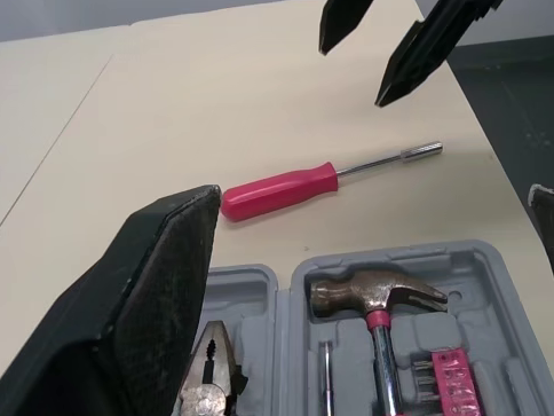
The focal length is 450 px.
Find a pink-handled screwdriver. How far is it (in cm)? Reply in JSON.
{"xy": [259, 197], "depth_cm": 31.6}
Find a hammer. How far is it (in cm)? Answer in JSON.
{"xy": [371, 292], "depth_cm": 24.5}
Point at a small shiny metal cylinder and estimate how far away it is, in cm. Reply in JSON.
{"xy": [386, 371], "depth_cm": 21.4}
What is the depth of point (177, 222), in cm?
7.6
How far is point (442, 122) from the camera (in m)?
0.380
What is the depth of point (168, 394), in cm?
7.0
